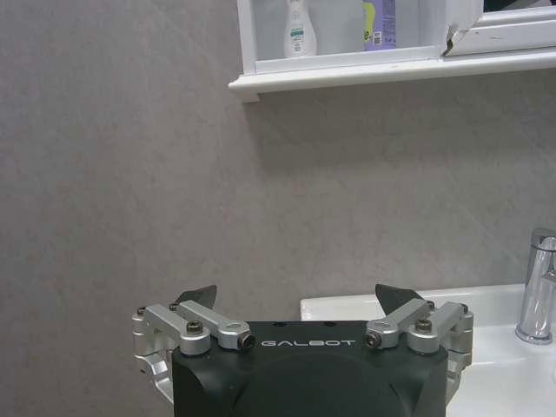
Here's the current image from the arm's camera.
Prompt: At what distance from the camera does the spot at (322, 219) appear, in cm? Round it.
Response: About 66cm

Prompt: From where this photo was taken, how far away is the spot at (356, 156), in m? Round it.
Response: About 0.64m

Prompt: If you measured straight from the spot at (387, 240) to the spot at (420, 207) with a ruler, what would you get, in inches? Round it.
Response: About 4in

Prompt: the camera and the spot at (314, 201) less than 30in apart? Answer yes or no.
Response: Yes

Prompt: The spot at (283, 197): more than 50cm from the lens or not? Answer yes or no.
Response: Yes

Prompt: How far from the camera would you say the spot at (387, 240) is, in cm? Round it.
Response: About 67cm

